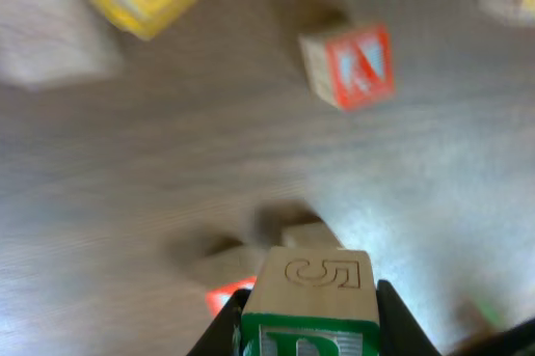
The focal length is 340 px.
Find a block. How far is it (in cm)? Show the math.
Location: (310, 315)
Endpoints: (244, 310), (377, 310)
Size in pixels = 377 - 244 = 133 px
Physical size ≈ 3.1 cm
Depth = focal length × physical size / size in pixels = 340 × 3.1 / 133 = 7.9 cm
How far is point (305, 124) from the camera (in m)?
0.189
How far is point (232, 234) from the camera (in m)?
0.206
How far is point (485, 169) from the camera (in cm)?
26.1
